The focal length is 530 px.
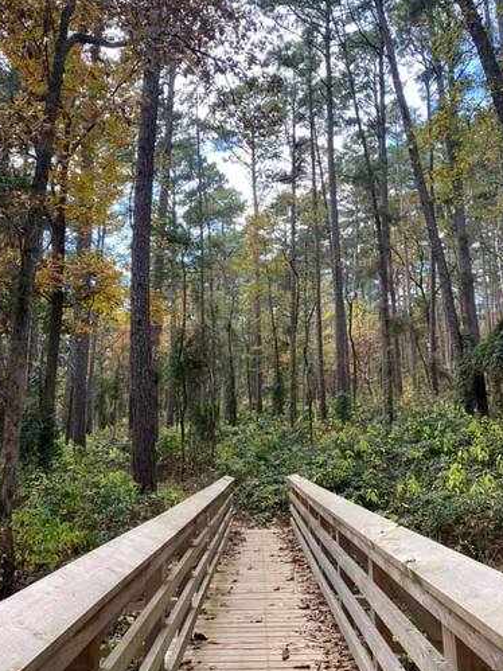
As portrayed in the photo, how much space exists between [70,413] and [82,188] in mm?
10383

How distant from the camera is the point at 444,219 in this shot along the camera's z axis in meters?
18.1

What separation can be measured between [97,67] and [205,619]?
827 centimetres

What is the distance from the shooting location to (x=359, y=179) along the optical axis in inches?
658

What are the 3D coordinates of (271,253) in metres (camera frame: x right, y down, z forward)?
(0.87, -3.66, 23.56)

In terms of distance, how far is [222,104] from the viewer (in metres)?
8.32

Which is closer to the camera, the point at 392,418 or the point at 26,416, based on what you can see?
the point at 26,416

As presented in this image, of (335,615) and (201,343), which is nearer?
(335,615)

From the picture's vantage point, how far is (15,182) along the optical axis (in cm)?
783

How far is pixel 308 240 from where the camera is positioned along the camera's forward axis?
2449 centimetres

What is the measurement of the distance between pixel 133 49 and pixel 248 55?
1.76 meters

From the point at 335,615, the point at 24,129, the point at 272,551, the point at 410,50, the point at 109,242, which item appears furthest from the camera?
the point at 109,242

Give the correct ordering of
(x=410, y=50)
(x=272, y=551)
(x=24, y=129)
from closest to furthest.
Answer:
(x=24, y=129)
(x=272, y=551)
(x=410, y=50)

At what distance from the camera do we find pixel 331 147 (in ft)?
66.8

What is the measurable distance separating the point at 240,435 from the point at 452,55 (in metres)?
13.0

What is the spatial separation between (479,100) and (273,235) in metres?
12.2

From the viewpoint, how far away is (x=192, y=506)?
4825 mm

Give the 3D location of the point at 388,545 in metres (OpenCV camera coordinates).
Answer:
(0.63, 0.96, 2.44)

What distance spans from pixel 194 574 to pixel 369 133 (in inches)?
853

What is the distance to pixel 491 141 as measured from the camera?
1201 centimetres

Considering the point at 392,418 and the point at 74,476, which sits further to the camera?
the point at 392,418

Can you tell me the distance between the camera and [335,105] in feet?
68.7

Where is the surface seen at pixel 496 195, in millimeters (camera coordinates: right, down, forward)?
(9653, -5498, 20583)
